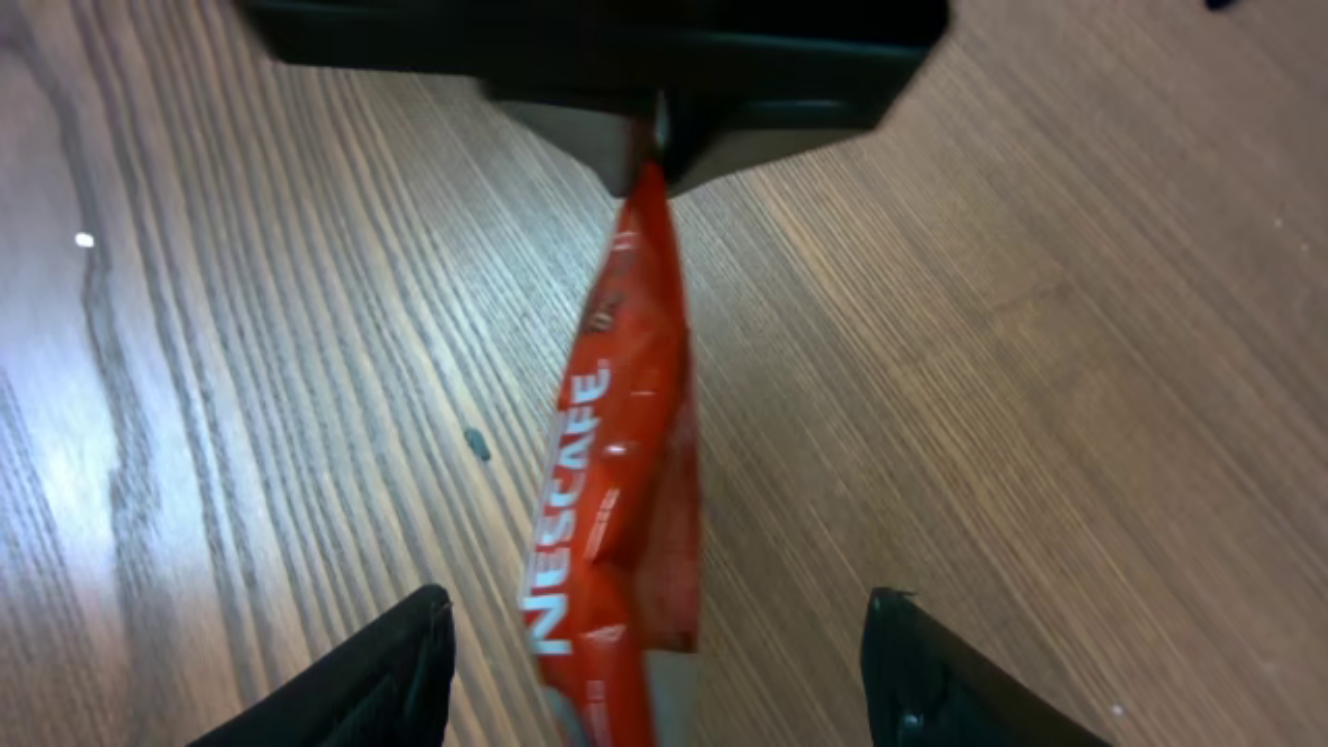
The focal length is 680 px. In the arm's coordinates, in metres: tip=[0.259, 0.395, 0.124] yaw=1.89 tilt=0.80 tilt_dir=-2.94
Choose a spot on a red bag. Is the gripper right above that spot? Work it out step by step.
Red bag: at (611, 600)
Spot straight below the gripper: (655, 619)
Offset right in the picture ≈ -0.007 m
Offset up in the picture ≈ 0.002 m
Picture right, in the arm's axes = (cos(yaw), sin(yaw)) = (cos(1.89), sin(1.89)) = (-0.314, 0.949)
Picture up, in the arm's axes = (-sin(yaw), cos(yaw)) = (-0.949, -0.314)
Move = offset right * picture right + offset up * picture up = -0.007 * (-0.314, 0.949) + 0.002 * (-0.949, -0.314) = (0.000, -0.007) m
New position = tip + move = (0.259, 0.395) + (0.000, -0.007) = (0.259, 0.388) m
Distance to move = sqrt(0.000^2 + (-0.007)^2) = 0.007 m
Lined up (within 0.02 m)? 0.007 < 0.02, so yes
